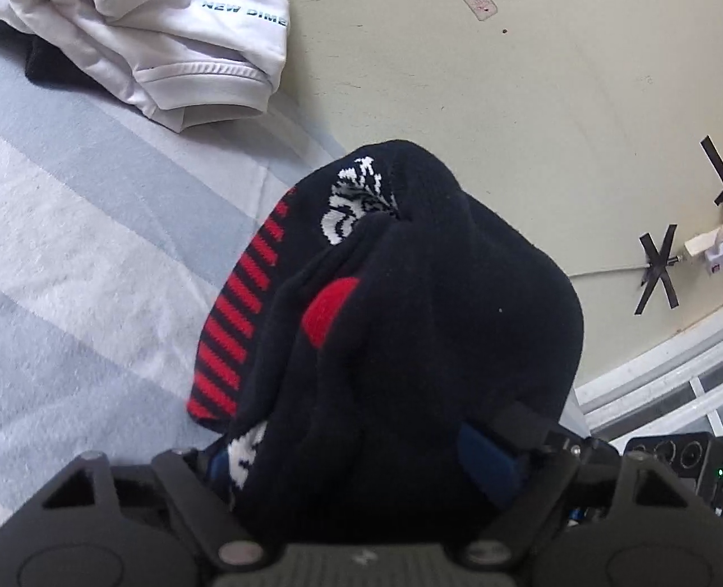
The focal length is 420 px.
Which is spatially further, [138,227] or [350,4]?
[350,4]

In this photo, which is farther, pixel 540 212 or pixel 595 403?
pixel 595 403

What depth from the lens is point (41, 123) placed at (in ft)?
0.463

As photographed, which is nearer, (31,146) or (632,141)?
(31,146)

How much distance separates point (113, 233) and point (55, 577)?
5.60 inches

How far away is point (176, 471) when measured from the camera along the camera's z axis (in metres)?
0.083

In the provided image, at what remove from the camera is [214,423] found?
0.136 metres

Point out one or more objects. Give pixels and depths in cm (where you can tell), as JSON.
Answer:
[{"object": "bundled dark navy garment", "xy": [426, 349]}, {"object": "cream wall", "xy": [494, 112], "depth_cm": 41.9}, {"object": "bed", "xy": [45, 237], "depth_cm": 12.4}, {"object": "crumpled white shirt", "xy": [147, 18], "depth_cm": 17.4}]

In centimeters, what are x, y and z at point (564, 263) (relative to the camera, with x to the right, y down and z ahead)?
(29.8, -4.8, 56.4)

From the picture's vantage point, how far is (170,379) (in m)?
0.140

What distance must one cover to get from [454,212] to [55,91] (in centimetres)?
20.6

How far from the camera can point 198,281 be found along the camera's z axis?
176 millimetres

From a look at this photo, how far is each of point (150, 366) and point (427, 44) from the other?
15.40 inches

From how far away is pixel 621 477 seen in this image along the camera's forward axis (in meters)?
0.074

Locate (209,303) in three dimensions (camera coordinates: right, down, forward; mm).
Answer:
(-66, 4, 174)

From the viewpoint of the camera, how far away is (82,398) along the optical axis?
10.9 centimetres

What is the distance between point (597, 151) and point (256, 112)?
40.7 cm

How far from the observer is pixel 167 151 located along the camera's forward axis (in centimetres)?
20.2
